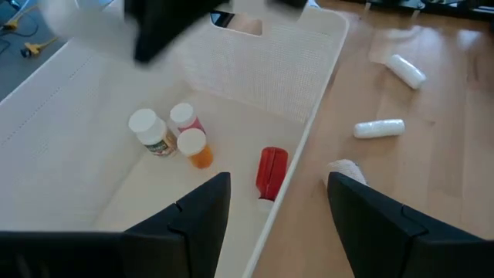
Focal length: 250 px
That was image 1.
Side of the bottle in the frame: left.
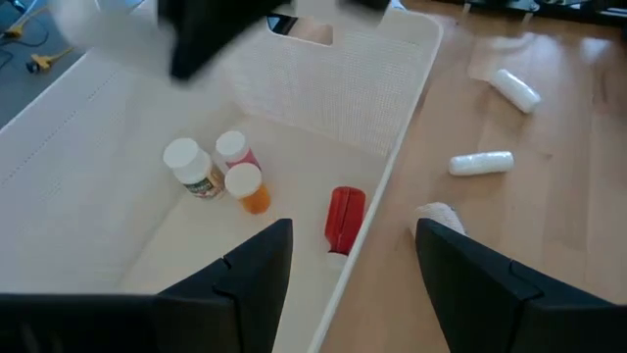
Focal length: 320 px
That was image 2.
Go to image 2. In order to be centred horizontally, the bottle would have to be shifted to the right.
